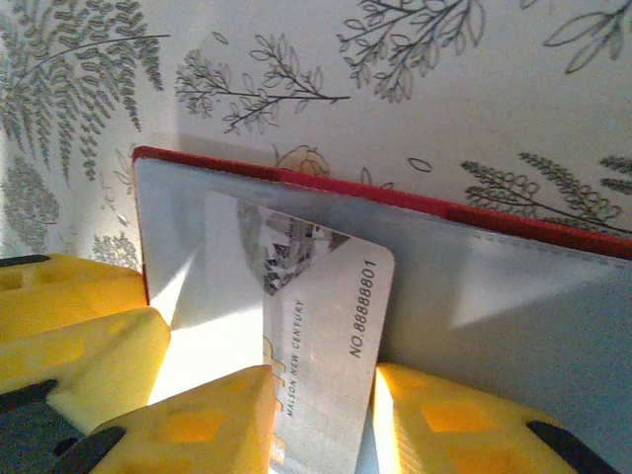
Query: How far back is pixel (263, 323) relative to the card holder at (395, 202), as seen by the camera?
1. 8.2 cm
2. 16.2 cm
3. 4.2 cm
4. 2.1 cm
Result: 4
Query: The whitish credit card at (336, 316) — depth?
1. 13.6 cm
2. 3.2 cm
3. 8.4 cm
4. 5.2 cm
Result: 3
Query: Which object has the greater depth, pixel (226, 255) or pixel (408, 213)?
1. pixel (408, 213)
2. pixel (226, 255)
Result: 2
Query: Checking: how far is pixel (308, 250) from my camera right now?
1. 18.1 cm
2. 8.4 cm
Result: 2
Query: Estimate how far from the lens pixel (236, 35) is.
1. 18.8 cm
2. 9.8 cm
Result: 2
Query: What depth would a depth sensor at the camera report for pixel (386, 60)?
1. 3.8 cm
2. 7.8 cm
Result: 2
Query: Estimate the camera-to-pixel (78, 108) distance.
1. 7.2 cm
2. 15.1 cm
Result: 2
